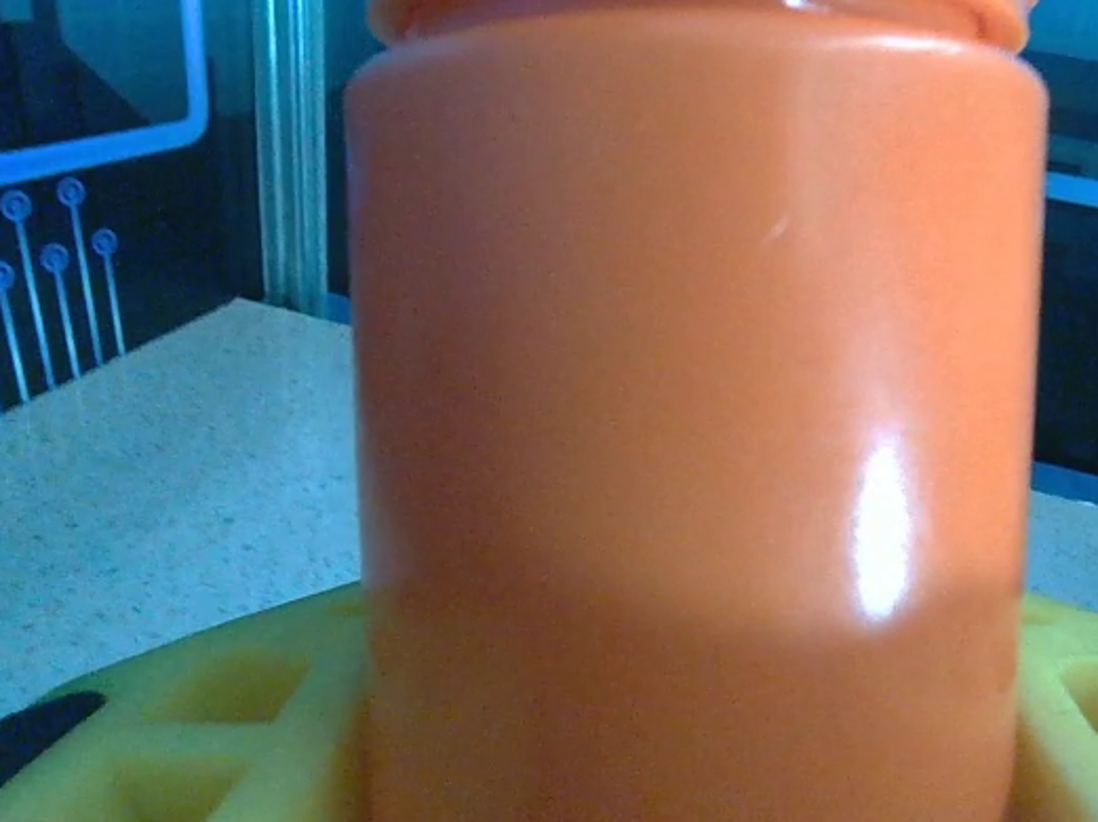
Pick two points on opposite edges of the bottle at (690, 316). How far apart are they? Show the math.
True size ≈ 4.9 cm
Endpoints: (355, 316), (1037, 316)
Size in the image = 1037 − 355 = 682 px
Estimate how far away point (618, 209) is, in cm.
4.7
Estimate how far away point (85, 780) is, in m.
0.052
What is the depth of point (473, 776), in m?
0.054
